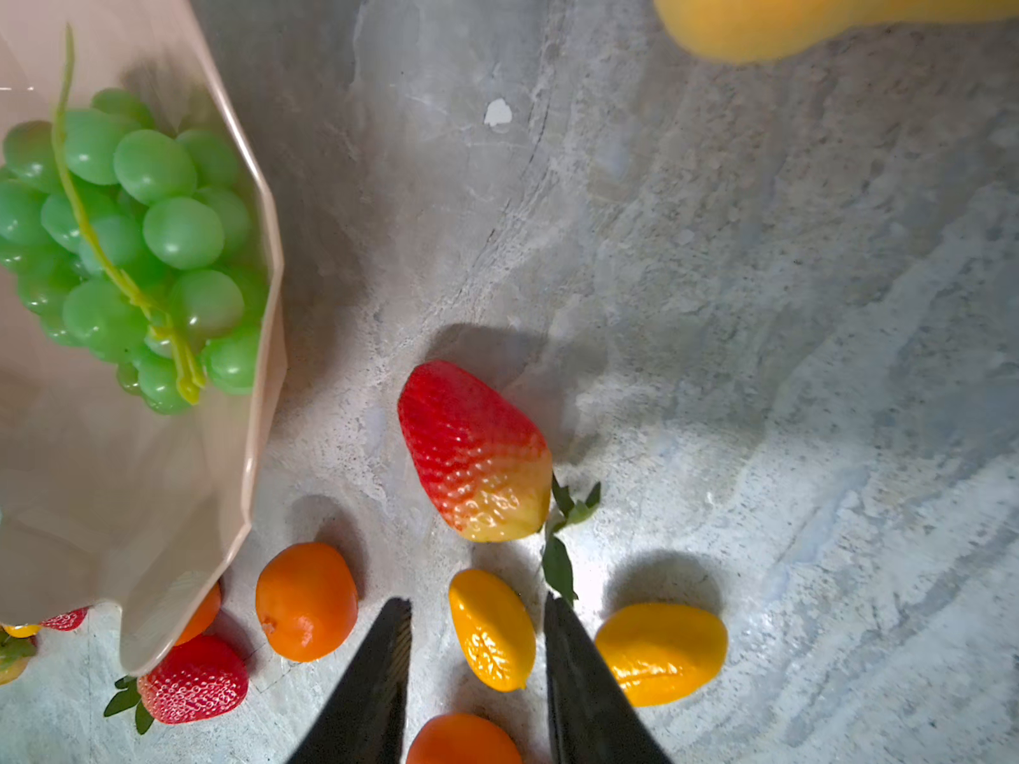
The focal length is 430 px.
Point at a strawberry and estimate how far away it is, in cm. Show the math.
Location: (479, 452)
Endpoints: (444, 361), (513, 539)
Apparent span = sqrt((513 - 444)^2 + (539 - 361)^2) = 191 px
True span ≈ 5.4 cm
Depth = focal length * true span / apparent span = 430 * 5.4 / 191 = 12.2 cm
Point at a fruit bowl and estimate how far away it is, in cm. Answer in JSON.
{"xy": [118, 486], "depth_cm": 19.7}
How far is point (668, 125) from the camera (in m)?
0.11
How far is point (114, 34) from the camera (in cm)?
15.0
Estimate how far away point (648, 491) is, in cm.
13.2
